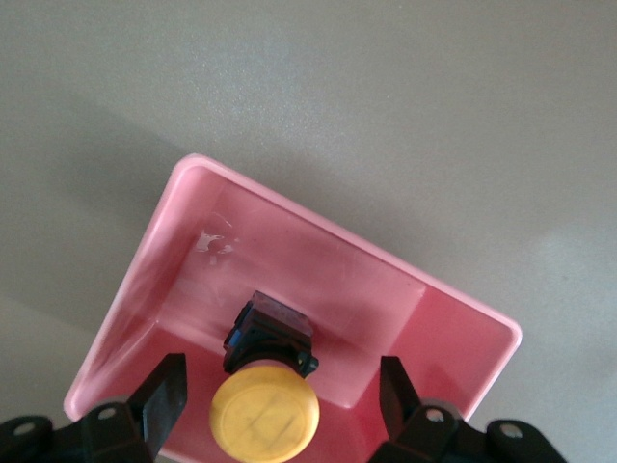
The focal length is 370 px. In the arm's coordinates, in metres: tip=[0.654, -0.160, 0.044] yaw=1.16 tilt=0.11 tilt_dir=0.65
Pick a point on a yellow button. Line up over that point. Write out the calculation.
Yellow button: at (264, 410)
Where the gripper would land: (286, 368)
Gap right in the image ≈ -0.009 m
Gap up in the image ≈ 0.005 m, after correcting for the viewing angle (in raw pixels, the point is below the landing spot)
Image right, in the arm's axes = (cos(yaw), sin(yaw)) = (cos(1.16), sin(1.16)) = (0.399, 0.917)
Image up, in the arm's axes = (-sin(yaw), cos(yaw)) = (-0.917, 0.399)
Move = gap right * image right + gap up * image up = -0.009 * (0.399, 0.917) + 0.005 * (-0.917, 0.399) = (-0.008, -0.006) m
New position = tip + move = (0.654, -0.160) + (-0.008, -0.006) = (0.646, -0.166) m
Length of the move = sqrt((-0.008)^2 + (-0.006)^2) = 0.010 m
Lined up before moving (within 0.02 m)? 0.010 < 0.02, so yes
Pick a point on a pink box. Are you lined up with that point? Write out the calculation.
Pink box: at (226, 238)
Where the gripper would land: (286, 368)
Gap right in the image ≈ -0.029 m
Gap up in the image ≈ 0.051 m
Image right, in the arm's axes = (cos(yaw), sin(yaw)) = (cos(1.16), sin(1.16)) = (0.399, 0.917)
Image up, in the arm's axes = (-sin(yaw), cos(yaw)) = (-0.917, 0.399)
Move = gap right * image right + gap up * image up = -0.029 * (0.399, 0.917) + 0.051 * (-0.917, 0.399) = (-0.058, -0.006) m
New position = tip + move = (0.654, -0.160) + (-0.058, -0.006) = (0.596, -0.166) m
Length of the move = sqrt((-0.058)^2 + (-0.006)^2) = 0.058 m
Lined up (within 0.02 m)? 0.058 >= 0.02, so no
